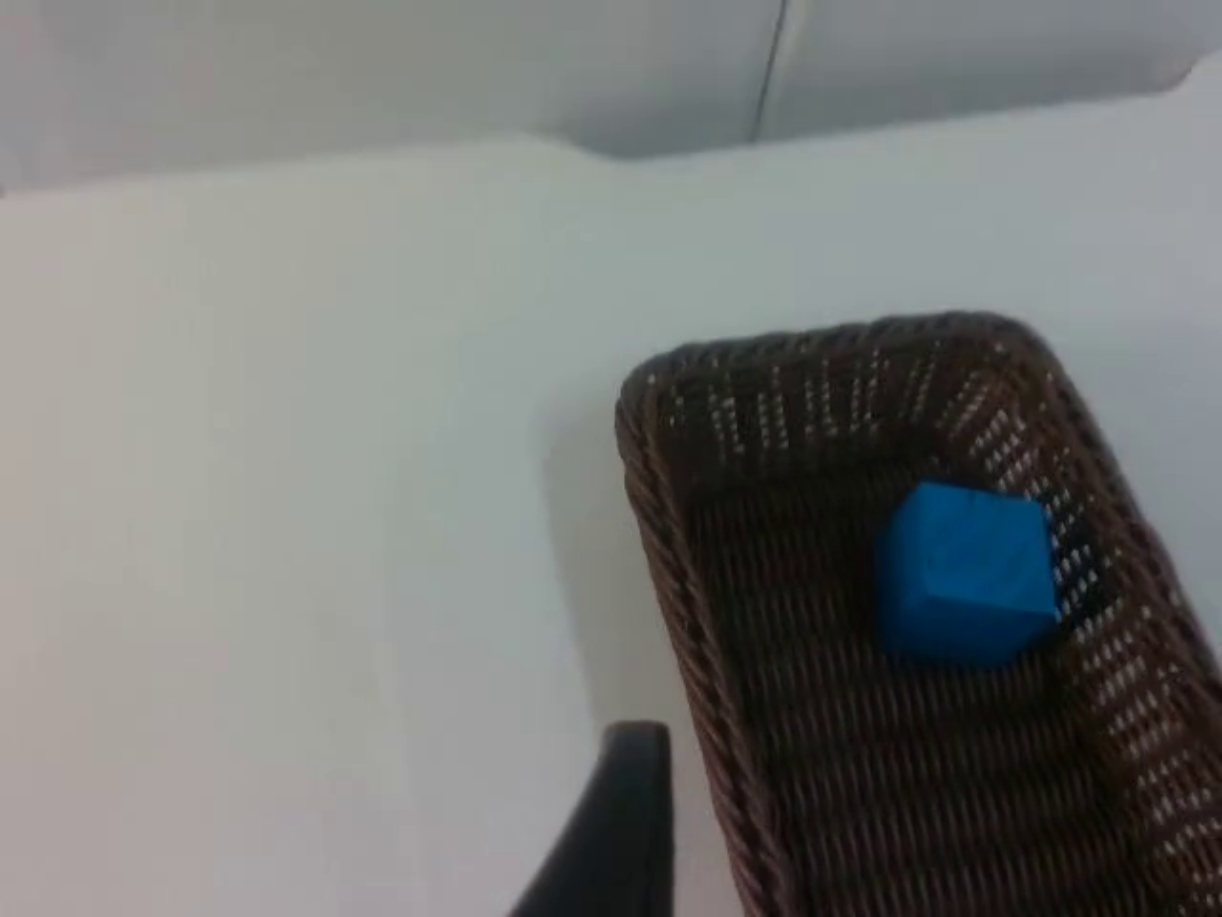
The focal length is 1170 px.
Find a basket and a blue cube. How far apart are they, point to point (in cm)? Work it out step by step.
Basket: at (659, 499), depth ≈ 43.4 cm
Blue cube: at (965, 570), depth ≈ 43.2 cm
Difference in the image plane ≈ 11.5 cm
Depth difference = 43.4 − 43.2 = 0.2 cm
Distance = √(difference in the image plane² + depth difference²) = √(11.5² + 0.2²) = 11.5 cm
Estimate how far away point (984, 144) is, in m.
0.658
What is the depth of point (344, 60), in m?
0.549
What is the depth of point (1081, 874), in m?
0.436
